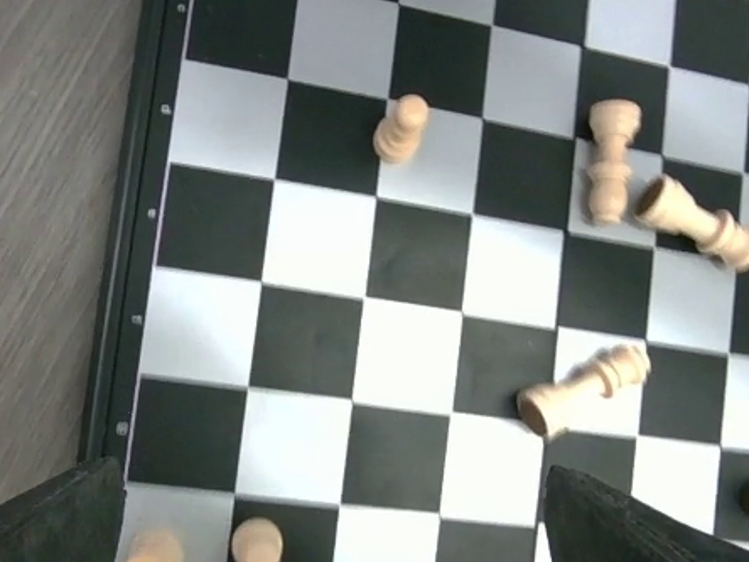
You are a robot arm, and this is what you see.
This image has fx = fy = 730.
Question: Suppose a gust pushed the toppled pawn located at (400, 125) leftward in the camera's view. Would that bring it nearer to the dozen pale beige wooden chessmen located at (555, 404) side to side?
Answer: No

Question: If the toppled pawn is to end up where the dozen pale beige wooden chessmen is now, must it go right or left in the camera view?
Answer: Right

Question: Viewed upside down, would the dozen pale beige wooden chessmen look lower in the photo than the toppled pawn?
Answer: No

